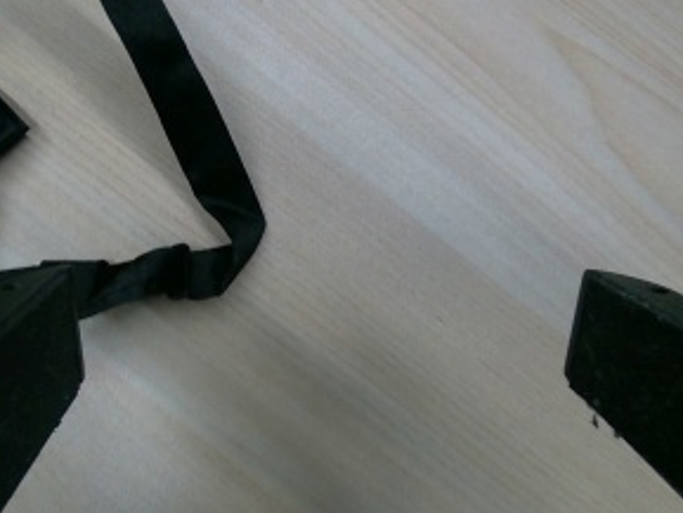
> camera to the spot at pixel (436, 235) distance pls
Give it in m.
0.150m
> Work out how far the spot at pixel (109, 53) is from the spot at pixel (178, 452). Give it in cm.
11.2cm
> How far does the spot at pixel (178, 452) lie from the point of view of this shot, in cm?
13.3cm
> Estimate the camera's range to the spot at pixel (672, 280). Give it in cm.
16.3cm
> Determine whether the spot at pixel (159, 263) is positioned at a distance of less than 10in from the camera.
yes
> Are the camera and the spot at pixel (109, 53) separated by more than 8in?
no
